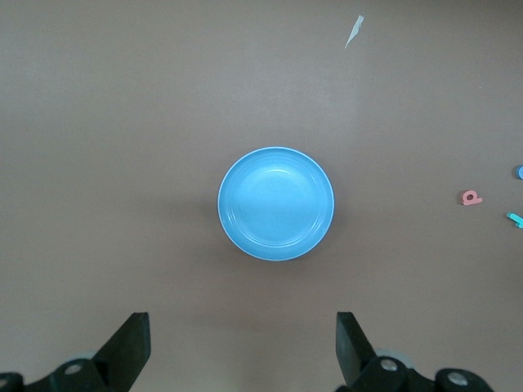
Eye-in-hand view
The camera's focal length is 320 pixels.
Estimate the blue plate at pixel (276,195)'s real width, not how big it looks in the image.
It measures about 19.6 centimetres.
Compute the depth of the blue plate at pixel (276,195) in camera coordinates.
Close to 55.6 centimetres.
